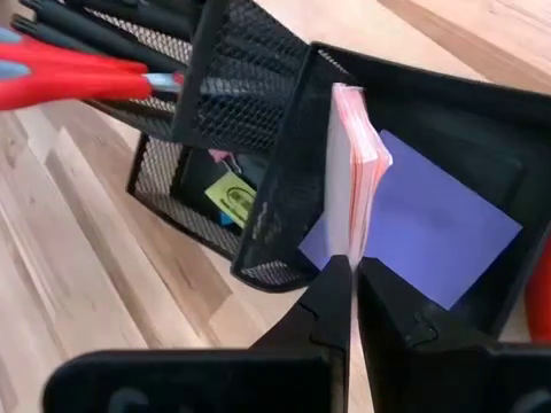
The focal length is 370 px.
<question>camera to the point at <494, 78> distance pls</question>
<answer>5.9 in, roughly.</answer>
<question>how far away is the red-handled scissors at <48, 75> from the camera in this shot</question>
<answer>The camera is 5.4 in from the red-handled scissors at <48, 75>.</answer>
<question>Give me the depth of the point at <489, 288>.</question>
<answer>Around 5.8 in.</answer>
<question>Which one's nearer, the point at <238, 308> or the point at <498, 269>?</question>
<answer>the point at <498, 269></answer>
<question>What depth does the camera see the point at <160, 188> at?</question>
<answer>Close to 9.7 in.</answer>
